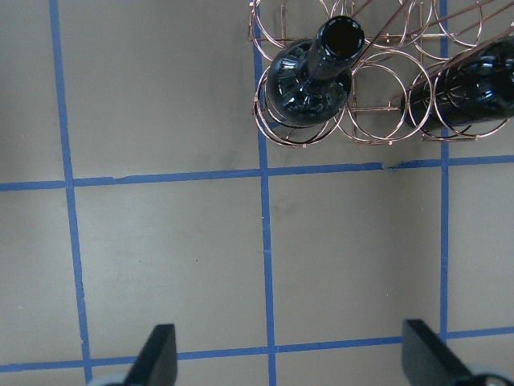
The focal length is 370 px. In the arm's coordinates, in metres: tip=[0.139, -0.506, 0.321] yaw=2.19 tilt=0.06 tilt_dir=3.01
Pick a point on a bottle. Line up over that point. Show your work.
Bottle: pixel (309, 75)
Spot straight below the gripper: (258, 225)
Error right in the image ≈ 0.033 m
Error up in the image ≈ 0.139 m
Image right, in the arm's axes = (cos(yaw), sin(yaw)) = (cos(2.19), sin(2.19)) = (-0.580, 0.814)
Image up, in the arm's axes = (-sin(yaw), cos(yaw)) = (-0.814, -0.580)
Move = error right · image right + error up · image up = 0.033 · (-0.580, 0.814) + 0.139 · (-0.814, -0.580) = (-0.132, -0.054) m
Target = tip + move = (0.139, -0.506) + (-0.132, -0.054) = (0.007, -0.560) m
Length of the move = √((-0.132)² + (-0.054)²) = 0.143 m
Already lined up (within 0.02 m)? 0.143 ≥ 0.02, so no
